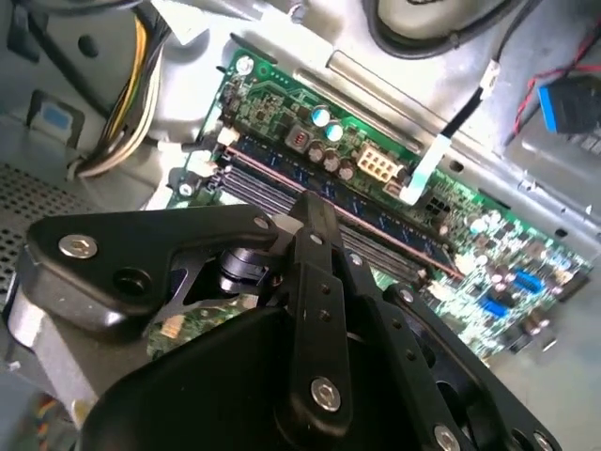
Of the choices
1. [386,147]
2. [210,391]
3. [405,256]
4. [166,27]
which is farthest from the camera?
[405,256]

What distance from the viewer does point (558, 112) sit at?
157mm

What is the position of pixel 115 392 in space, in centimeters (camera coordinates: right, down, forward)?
(-2.7, 2.5, 5.5)

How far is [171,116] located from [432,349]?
166 mm

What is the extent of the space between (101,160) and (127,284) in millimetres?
139

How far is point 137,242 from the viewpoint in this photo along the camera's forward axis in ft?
0.257

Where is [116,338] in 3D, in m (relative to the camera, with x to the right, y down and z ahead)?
(-0.033, 0.020, 0.066)

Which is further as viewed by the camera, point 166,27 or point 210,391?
point 166,27

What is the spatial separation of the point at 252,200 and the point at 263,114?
0.046 metres

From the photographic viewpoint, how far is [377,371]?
79 millimetres

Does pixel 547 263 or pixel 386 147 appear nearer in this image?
pixel 386 147

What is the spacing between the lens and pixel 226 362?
0.224 ft

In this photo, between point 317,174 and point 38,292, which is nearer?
point 38,292

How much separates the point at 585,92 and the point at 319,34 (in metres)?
0.115

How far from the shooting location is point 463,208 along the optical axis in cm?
20.8

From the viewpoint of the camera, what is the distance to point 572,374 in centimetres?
21.6

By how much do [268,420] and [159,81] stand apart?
173 millimetres

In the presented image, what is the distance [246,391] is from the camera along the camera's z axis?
65 millimetres

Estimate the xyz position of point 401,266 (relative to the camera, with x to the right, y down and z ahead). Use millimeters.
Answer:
(60, 24, 219)

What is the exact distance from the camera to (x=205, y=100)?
0.190 meters

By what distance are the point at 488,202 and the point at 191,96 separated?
0.171 metres

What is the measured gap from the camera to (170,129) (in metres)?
0.197

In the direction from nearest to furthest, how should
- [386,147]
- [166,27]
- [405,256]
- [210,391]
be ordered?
[210,391] → [166,27] → [386,147] → [405,256]
